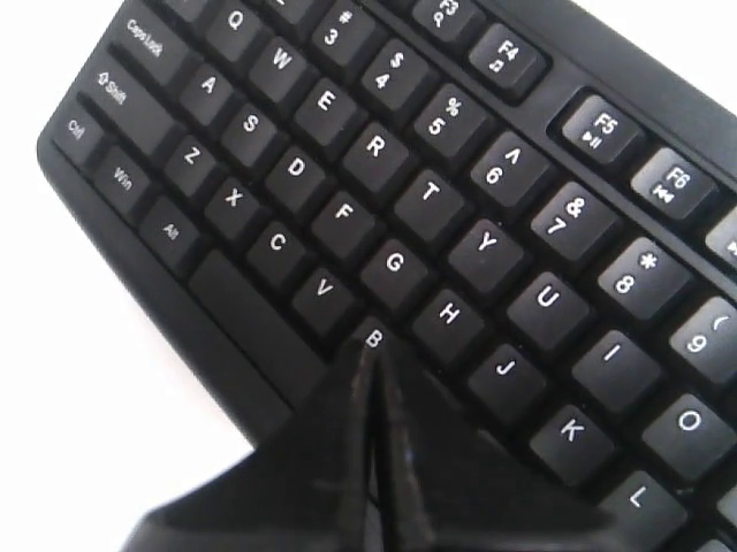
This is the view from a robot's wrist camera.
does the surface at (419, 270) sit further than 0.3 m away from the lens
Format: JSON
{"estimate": false}

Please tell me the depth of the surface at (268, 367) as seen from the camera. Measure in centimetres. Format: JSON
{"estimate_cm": 16.2}

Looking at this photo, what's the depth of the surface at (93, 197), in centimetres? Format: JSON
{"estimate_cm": 18.8}

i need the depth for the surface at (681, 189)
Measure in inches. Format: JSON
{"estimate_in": 4.9}

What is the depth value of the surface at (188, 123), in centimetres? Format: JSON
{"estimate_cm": 17.1}

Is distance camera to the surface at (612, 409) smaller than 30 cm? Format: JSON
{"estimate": true}

